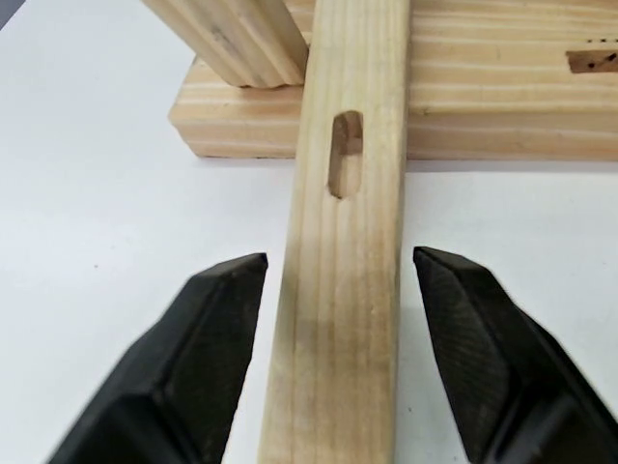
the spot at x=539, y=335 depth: 57 millimetres
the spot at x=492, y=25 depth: 138 millimetres
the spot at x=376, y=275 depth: 93 millimetres
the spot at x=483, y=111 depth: 121 millimetres
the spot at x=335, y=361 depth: 87 millimetres
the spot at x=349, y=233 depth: 98 millimetres
